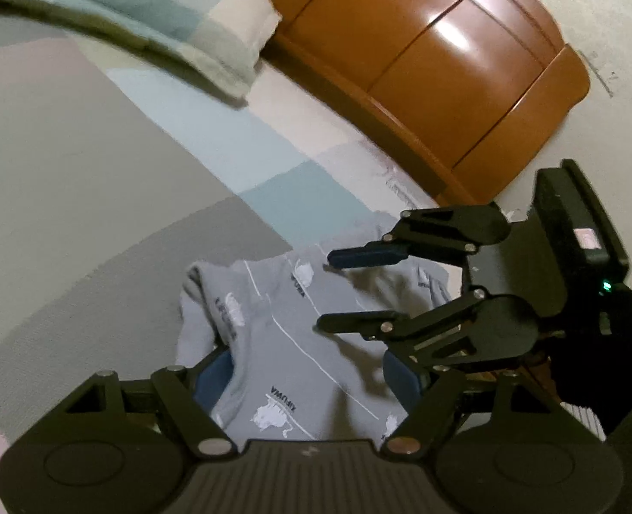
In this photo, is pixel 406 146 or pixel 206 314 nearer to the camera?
pixel 206 314

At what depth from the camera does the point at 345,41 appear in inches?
24.52

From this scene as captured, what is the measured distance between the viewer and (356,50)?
24.61 inches

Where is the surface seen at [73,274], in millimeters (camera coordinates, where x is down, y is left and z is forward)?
(7, 128, 135)

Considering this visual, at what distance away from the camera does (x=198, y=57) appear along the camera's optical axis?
0.335 meters

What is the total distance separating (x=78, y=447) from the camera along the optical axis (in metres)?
0.044

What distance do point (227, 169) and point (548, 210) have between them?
0.263 meters

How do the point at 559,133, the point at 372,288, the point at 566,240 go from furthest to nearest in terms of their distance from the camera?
the point at 559,133 > the point at 372,288 > the point at 566,240

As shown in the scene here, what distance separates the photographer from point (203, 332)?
159mm

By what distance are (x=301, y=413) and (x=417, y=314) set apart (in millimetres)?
177

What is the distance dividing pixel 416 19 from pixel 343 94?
265 mm

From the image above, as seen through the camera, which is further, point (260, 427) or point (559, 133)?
point (559, 133)

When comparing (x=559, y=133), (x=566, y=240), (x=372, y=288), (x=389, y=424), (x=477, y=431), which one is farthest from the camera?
(x=559, y=133)

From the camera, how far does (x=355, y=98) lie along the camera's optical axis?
0.653 metres

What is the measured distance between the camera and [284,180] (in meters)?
0.329

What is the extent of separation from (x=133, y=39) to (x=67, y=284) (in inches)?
15.11

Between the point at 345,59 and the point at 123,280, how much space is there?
2.288ft

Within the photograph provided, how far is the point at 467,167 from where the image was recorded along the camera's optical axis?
64.7cm

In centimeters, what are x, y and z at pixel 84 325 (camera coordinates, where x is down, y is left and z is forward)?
(3.2, 11.3, 12.4)

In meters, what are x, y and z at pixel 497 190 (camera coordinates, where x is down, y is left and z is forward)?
(-0.156, -0.413, 0.641)

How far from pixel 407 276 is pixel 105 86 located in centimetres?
38.2

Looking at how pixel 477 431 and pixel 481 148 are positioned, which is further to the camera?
pixel 481 148

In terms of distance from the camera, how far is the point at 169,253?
185 millimetres
